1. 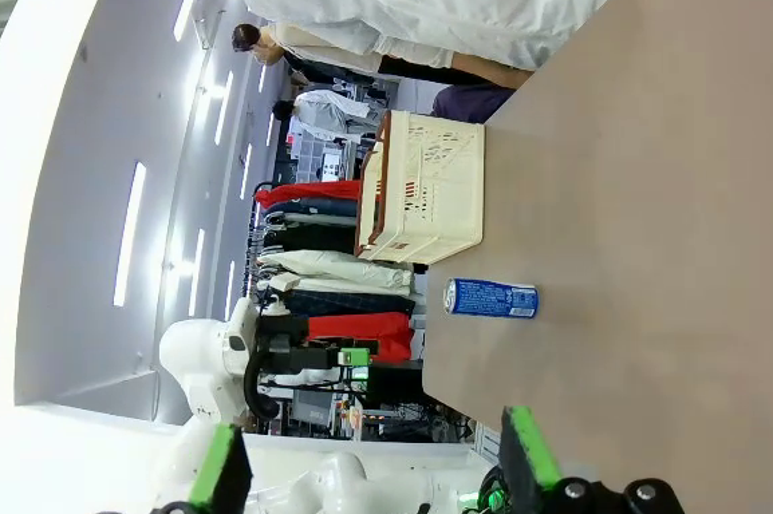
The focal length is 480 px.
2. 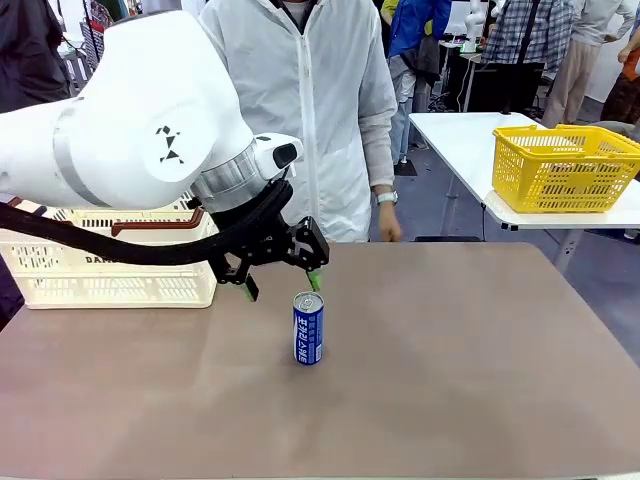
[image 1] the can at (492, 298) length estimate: 13.9 centimetres.
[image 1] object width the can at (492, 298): 5.0 centimetres.
